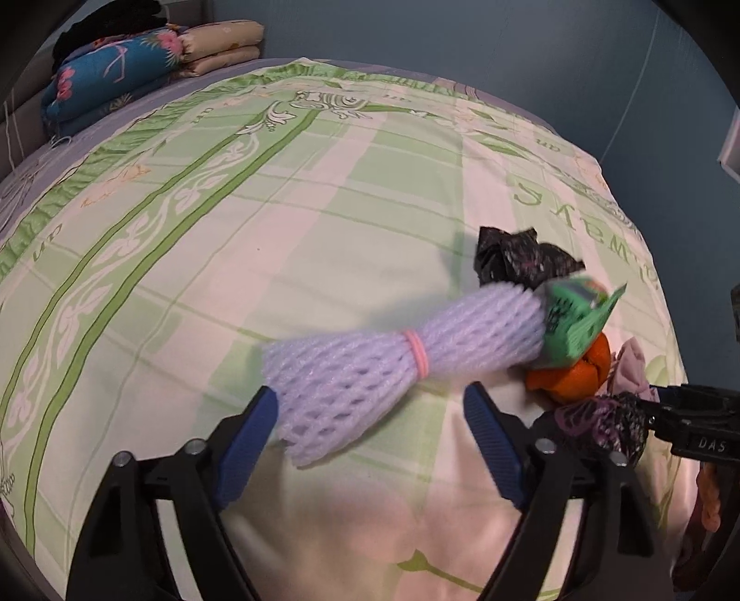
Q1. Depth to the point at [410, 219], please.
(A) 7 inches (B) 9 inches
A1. B

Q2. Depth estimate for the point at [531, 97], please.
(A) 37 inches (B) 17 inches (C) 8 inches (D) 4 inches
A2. A

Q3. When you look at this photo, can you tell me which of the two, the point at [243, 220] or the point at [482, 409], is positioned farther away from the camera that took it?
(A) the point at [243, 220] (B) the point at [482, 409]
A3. A

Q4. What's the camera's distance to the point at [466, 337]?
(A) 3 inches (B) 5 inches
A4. B

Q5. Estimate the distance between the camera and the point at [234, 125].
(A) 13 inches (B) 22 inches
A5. A

